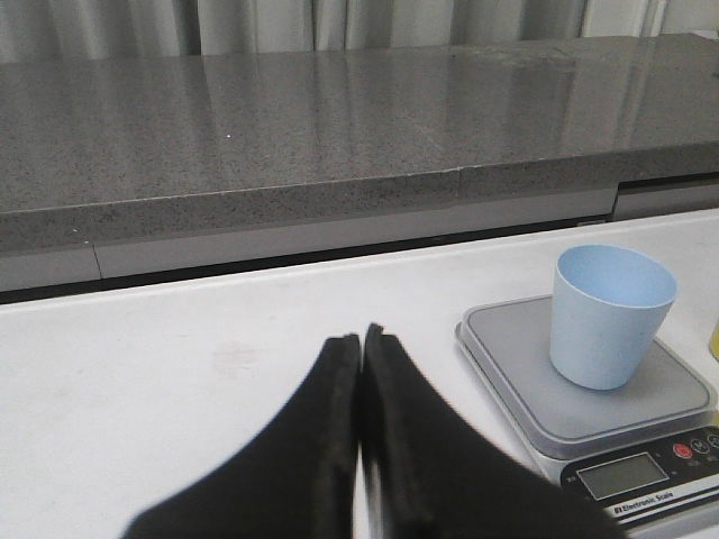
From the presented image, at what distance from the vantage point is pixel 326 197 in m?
0.558

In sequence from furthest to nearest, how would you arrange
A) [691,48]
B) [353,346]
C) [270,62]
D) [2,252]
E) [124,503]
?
1. [691,48]
2. [270,62]
3. [2,252]
4. [124,503]
5. [353,346]

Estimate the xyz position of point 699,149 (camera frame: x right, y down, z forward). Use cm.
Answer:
(39.8, -11.1, 65.2)

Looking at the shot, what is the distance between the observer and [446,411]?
8.6 cm

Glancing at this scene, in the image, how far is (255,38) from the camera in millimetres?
1083

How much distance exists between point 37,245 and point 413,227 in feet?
1.225

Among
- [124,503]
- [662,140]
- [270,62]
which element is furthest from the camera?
[270,62]

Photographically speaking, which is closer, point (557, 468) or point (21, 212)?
point (557, 468)

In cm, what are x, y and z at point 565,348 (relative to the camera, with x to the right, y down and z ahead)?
(14.3, 7.2, 38.6)

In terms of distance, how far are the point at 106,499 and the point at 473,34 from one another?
114.9 centimetres

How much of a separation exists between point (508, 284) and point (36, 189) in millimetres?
474

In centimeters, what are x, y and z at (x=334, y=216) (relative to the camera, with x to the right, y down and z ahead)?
(-2.7, -3.0, 57.6)

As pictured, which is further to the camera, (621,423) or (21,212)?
(21,212)

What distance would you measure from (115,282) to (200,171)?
140mm

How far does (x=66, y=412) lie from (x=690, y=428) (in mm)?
449

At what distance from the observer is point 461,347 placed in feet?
1.518

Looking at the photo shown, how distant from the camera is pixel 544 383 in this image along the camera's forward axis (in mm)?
396

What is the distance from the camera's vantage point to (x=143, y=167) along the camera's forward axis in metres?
0.579

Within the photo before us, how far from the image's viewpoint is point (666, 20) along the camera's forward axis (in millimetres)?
1247

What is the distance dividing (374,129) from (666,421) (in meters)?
0.453

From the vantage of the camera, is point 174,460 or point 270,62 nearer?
point 174,460

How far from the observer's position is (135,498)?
357 millimetres

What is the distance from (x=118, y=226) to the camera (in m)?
0.522
